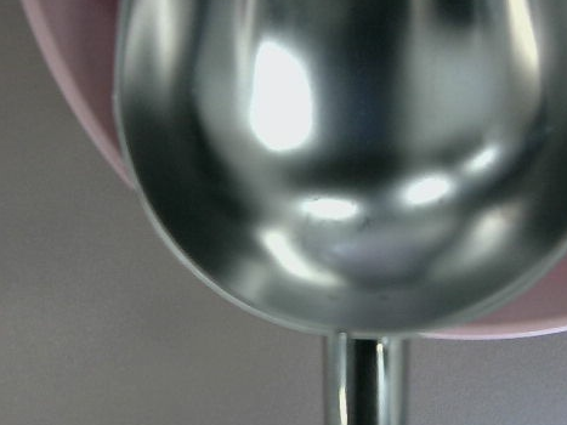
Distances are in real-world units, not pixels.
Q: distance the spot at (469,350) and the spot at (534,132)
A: ~152 mm
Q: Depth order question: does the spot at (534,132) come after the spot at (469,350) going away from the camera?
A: no
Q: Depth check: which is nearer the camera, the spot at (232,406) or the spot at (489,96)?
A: The spot at (489,96), it seems.
